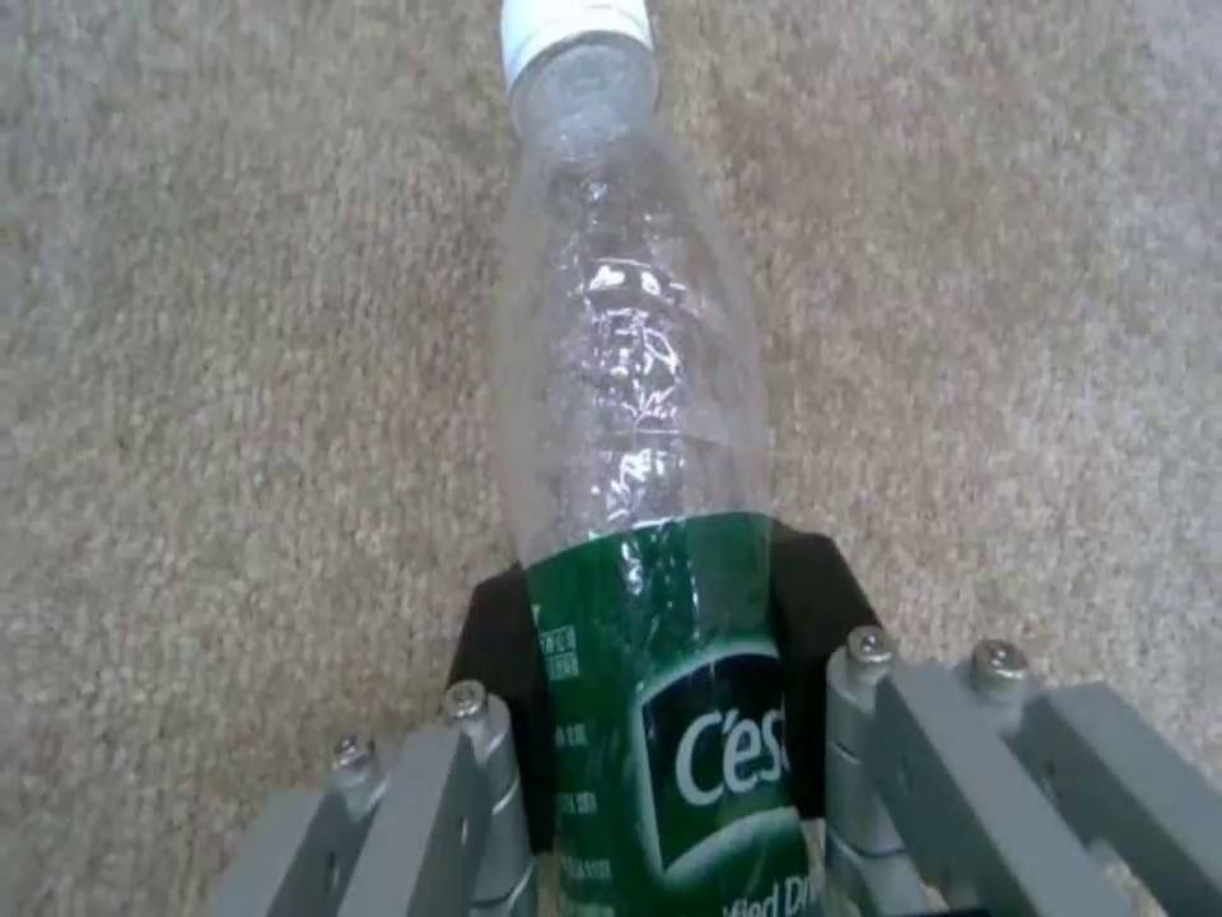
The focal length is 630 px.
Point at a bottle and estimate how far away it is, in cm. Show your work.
Position in the image: (625, 339)
Edges: (501, 473), (765, 446)
Apparent size = sqrt((765 - 501)^2 + (473 - 446)^2) = 265 px
Actual size: about 4.5 cm
Distance = focal length * actual size / apparent size = 630 * 4.5 / 265 = 10.7 cm
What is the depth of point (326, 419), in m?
0.124
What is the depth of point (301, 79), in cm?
13.7
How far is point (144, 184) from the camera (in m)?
0.124
